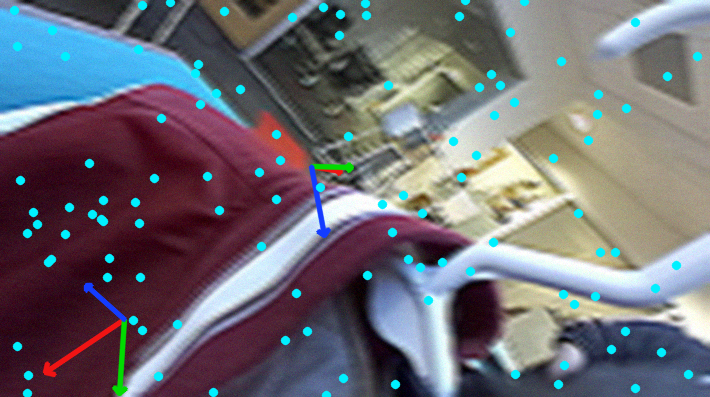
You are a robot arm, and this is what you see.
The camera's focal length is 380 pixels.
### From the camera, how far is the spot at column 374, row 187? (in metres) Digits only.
3.65

